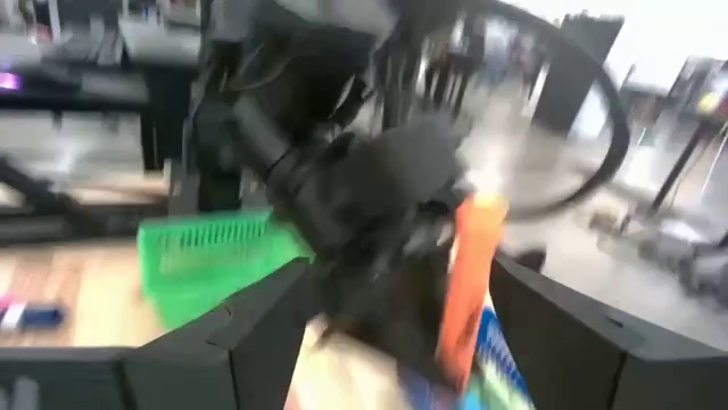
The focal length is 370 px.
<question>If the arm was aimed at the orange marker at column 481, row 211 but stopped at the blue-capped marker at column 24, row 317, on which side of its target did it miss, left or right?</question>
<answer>left</answer>
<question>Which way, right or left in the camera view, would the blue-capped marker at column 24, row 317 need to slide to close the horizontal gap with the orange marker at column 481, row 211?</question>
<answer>right</answer>
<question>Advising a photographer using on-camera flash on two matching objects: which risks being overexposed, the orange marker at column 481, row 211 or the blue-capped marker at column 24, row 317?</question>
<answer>the orange marker</answer>
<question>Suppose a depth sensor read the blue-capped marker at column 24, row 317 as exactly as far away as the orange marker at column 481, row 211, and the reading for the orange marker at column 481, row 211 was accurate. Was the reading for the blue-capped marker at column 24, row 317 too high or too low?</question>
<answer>too low</answer>
